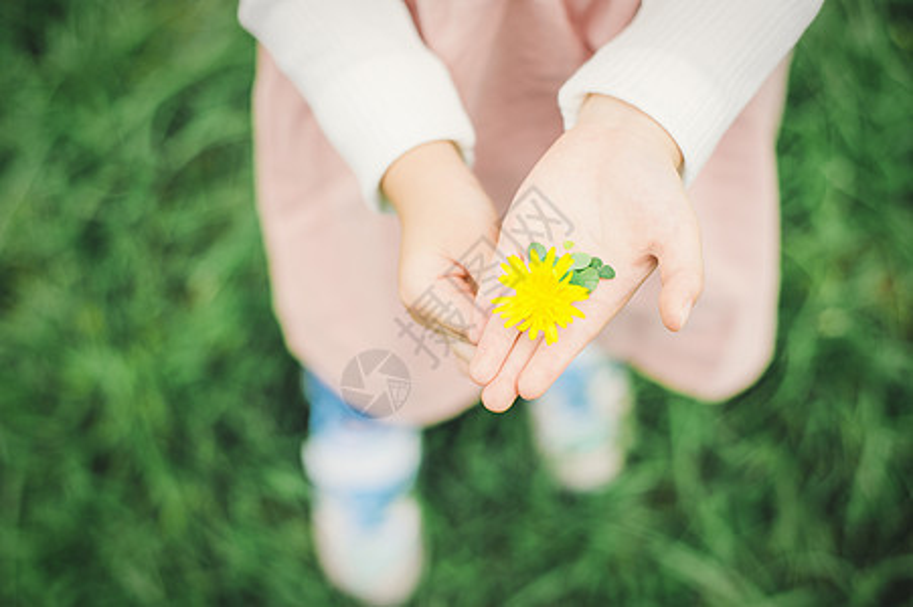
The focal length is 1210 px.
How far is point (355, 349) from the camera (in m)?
0.59
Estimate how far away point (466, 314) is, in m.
0.47
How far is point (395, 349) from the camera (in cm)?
58.8
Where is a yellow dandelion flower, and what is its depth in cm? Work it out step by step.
Position in the image: (539, 294)
Opposite edges: (531, 251), (553, 342)
Size in pixels = √((553 - 531)² + (342 - 251)²) = 94 px
Physical size ≈ 3.5 cm
Distance = focal length × physical size / size in pixels = 1210 × 3.5 / 94 = 45.1 cm
